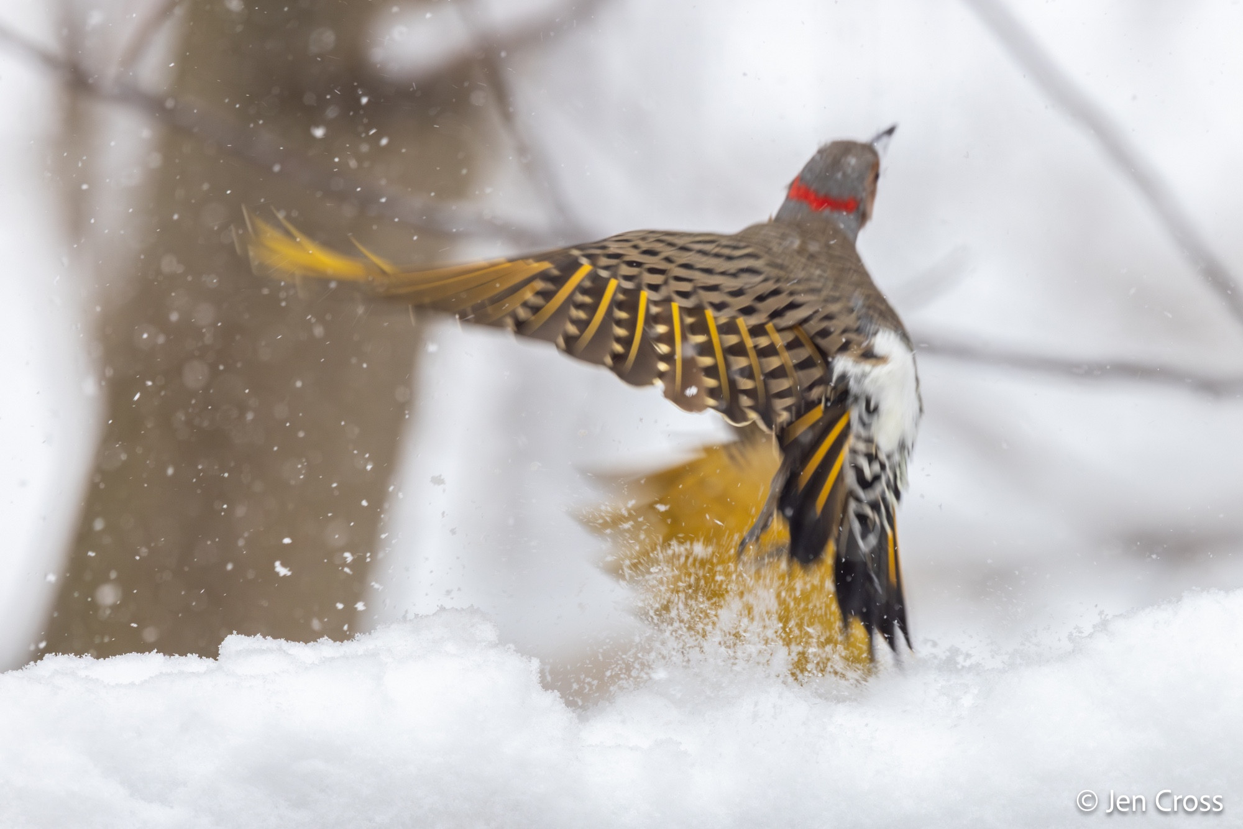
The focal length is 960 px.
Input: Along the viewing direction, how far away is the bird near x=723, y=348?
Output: 15.8in.
